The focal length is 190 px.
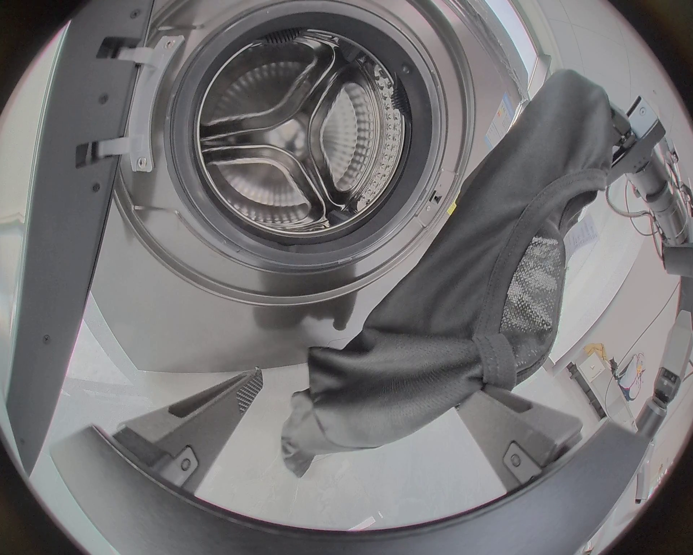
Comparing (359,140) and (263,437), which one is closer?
(263,437)

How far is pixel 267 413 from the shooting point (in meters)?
0.327

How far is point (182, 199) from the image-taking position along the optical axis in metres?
0.143

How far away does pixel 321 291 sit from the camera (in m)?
0.312

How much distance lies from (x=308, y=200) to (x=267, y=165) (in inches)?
5.74

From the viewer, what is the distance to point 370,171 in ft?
1.599

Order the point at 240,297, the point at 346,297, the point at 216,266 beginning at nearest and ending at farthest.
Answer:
the point at 216,266
the point at 240,297
the point at 346,297

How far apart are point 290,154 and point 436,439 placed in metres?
0.843

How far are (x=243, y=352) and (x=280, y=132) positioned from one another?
1.587 feet

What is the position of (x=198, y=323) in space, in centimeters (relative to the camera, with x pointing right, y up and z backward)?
(-22.7, -7.3, -23.9)

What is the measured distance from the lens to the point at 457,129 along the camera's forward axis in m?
0.211

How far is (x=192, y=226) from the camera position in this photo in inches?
6.51

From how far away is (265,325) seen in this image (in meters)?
0.300

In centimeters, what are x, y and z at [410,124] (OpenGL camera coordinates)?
(9.8, 23.0, -22.6)

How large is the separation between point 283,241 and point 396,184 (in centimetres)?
21.0

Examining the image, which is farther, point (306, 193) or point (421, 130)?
point (306, 193)

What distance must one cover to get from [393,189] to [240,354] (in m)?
0.419

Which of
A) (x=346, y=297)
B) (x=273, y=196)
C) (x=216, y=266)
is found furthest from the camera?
(x=273, y=196)

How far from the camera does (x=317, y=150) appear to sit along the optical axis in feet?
1.349

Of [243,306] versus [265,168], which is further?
[265,168]

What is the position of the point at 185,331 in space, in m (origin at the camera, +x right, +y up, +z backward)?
(-0.256, -0.087, -0.236)

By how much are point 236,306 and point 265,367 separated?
22.0 cm

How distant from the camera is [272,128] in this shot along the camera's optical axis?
13.03 inches
